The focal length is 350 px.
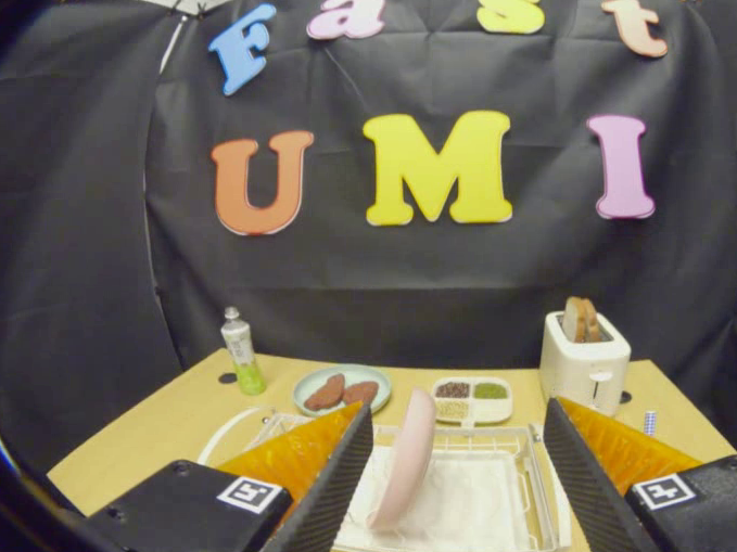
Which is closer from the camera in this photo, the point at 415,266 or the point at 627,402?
the point at 627,402

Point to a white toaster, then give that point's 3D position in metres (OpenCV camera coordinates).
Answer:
(585, 363), at (0.323, 0.161, 0.445)

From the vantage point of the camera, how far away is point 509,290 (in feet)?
2.58

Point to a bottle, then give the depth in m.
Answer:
(241,354), 0.668 m

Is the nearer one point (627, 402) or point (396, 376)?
point (627, 402)

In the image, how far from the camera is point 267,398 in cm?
67.8

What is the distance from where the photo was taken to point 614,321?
72.4 cm

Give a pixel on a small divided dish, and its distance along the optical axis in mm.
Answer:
[473,399], 602 mm

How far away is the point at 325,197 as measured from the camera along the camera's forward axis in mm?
859

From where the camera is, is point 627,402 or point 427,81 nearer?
point 627,402

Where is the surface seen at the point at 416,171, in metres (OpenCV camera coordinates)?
(0.105, -0.284, 0.796)

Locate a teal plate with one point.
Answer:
[343, 389]

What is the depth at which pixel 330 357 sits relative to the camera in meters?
0.94

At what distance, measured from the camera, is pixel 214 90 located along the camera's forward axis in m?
0.87

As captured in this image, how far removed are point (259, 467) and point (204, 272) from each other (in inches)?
39.65

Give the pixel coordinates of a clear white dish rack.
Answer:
[529, 511]

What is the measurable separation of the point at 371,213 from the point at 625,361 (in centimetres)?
66.1

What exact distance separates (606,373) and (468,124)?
69.4cm

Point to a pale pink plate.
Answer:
[409, 458]

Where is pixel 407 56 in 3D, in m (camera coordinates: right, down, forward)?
(0.057, -0.657, 0.744)

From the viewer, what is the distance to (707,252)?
60.2cm

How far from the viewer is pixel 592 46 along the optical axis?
599mm

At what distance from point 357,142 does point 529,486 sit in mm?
878
